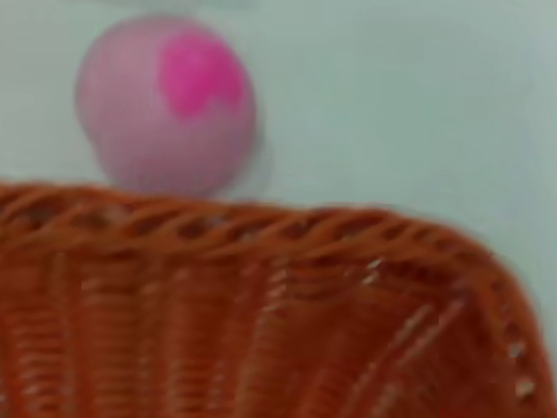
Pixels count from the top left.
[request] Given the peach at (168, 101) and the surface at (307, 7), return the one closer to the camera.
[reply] The peach at (168, 101) is closest.
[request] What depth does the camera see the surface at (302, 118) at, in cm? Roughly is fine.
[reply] It's roughly 42 centimetres from the lens.
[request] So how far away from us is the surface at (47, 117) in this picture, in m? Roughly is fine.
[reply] Roughly 0.41 metres.
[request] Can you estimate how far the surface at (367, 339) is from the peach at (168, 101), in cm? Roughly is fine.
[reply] approx 11 centimetres
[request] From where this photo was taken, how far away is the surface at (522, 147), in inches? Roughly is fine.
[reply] It's 17 inches away.
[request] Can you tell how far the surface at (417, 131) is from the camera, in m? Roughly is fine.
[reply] That's 0.43 metres.
